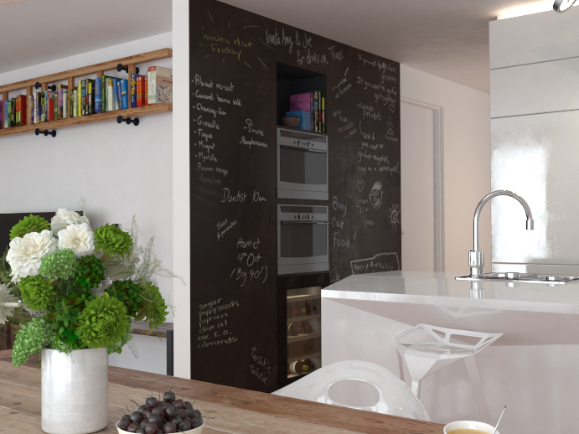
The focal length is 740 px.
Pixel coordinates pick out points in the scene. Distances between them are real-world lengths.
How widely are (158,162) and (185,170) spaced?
0.99m

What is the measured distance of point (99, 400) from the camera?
1459mm

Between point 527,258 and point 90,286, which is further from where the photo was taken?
point 527,258

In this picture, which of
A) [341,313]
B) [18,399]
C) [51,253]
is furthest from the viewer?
[341,313]

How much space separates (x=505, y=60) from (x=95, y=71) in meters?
2.86

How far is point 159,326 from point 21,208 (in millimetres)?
2080

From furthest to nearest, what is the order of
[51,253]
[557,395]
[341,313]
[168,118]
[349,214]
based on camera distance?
[349,214] > [168,118] > [341,313] > [557,395] > [51,253]

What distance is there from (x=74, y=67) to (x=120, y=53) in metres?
0.55

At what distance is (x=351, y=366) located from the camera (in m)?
2.37

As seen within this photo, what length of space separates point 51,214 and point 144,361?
4.48ft

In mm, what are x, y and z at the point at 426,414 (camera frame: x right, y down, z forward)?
(388, 561, 2125)

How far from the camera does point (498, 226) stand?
4.71 metres

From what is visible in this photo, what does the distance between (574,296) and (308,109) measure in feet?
9.46

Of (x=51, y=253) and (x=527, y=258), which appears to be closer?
(x=51, y=253)

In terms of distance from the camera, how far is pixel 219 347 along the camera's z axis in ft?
14.5

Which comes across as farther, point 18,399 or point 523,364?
point 523,364

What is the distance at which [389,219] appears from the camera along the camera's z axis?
604cm

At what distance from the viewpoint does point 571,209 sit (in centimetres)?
445

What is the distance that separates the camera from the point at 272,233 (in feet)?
15.9

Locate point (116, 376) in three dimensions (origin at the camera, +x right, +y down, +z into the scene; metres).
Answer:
(-0.47, 0.43, 2.01)

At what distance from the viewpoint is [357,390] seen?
10.2ft

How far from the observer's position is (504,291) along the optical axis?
2.90 m

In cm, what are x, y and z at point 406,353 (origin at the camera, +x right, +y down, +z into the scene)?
(41, 48, 264)
